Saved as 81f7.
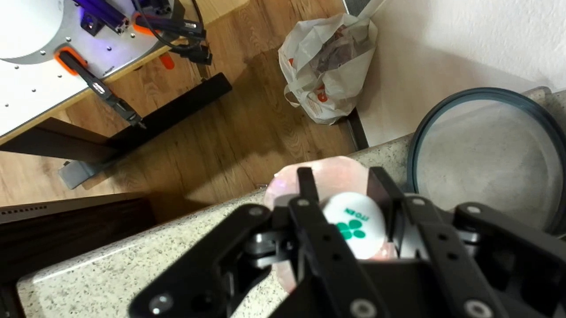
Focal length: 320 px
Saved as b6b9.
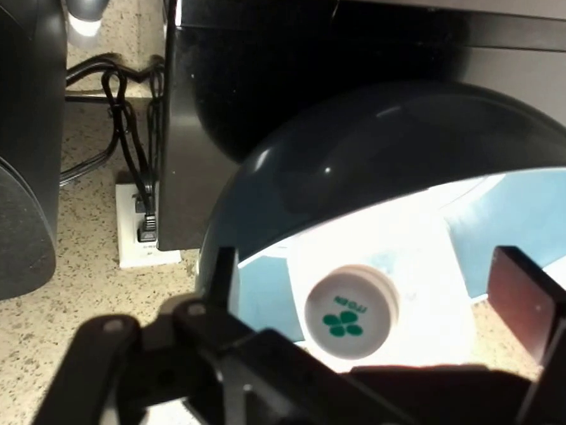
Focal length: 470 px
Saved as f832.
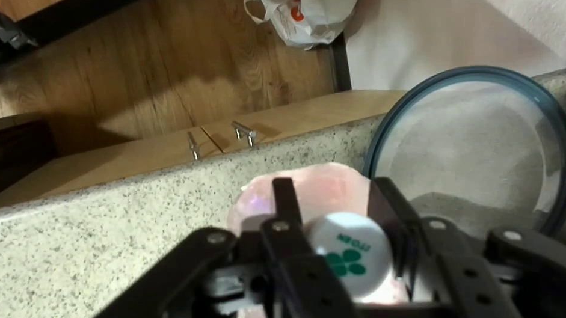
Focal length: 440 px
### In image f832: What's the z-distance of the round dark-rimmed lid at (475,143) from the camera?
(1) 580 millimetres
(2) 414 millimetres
1

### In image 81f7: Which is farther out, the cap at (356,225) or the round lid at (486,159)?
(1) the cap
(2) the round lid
2

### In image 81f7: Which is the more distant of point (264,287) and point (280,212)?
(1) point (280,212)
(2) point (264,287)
2

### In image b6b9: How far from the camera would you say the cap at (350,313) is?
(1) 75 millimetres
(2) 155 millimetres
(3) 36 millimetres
2

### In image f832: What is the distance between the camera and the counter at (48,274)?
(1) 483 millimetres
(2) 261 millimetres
1

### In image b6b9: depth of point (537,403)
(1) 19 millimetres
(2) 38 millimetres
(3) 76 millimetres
3

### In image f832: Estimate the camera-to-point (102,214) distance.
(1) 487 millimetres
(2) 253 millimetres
1

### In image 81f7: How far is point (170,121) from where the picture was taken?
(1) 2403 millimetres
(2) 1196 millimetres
2

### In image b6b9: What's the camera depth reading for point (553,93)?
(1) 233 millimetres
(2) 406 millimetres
2

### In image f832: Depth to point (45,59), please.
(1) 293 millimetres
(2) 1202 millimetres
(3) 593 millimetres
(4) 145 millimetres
2

